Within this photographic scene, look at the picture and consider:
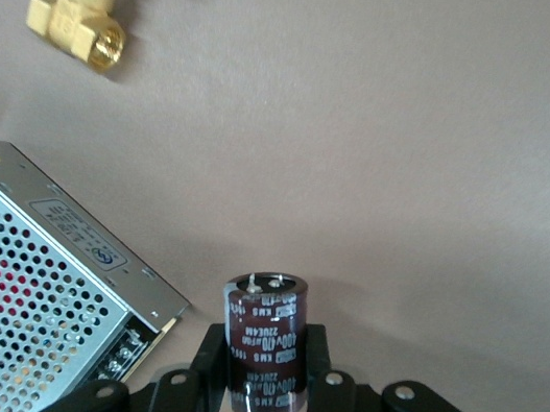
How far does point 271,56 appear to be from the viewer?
0.634 feet

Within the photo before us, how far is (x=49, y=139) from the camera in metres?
0.21

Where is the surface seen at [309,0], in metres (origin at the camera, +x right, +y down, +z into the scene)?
(0.016, -0.096, 0.188)

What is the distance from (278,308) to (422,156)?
10.3cm

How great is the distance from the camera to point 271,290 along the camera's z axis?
14.1cm

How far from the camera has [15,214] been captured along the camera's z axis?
17.9 cm

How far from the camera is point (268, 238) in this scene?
202 millimetres

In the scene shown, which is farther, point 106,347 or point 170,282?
point 170,282

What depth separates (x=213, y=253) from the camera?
0.680 feet

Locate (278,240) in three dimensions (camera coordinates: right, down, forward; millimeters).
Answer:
(2, 17, 201)

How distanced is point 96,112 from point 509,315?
22.8 centimetres

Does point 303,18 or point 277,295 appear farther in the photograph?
point 303,18

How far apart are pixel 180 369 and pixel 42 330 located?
0.328ft

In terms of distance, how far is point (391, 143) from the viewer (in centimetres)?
18.9

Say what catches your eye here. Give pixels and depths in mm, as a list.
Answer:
- perforated metal box (28, 308): 184 mm
- upright dark capacitor (265, 346): 135 mm

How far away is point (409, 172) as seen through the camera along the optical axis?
189mm

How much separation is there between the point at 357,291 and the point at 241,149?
90 millimetres
